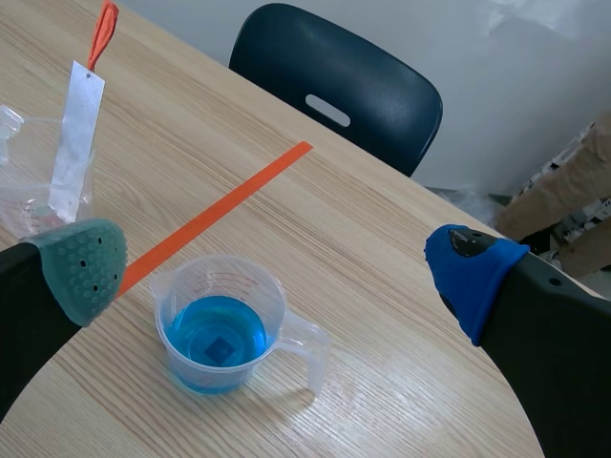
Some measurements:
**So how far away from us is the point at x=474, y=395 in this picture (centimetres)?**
Roughly 36.9cm.

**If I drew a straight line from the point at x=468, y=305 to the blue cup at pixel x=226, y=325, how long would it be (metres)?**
Roughly 0.270m.

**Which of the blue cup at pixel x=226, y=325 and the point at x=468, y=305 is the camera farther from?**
The blue cup at pixel x=226, y=325.

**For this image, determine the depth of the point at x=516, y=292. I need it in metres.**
Roughly 0.081m.

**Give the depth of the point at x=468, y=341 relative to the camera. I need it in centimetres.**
Roughly 40.9cm.

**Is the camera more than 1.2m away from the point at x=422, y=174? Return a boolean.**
True

